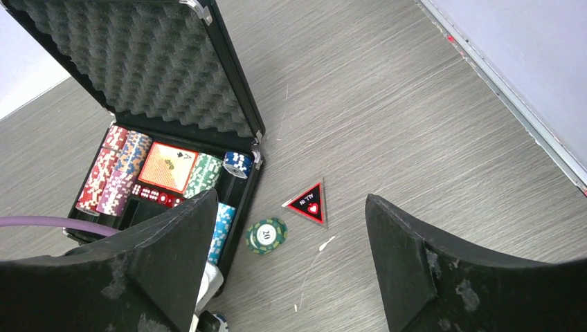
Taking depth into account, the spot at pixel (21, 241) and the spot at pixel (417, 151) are 0.697m apart.
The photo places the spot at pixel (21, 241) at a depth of 0.542m.
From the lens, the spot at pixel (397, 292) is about 0.104m away.
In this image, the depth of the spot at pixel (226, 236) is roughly 0.405m.
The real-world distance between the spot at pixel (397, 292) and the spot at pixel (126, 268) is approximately 0.085m.
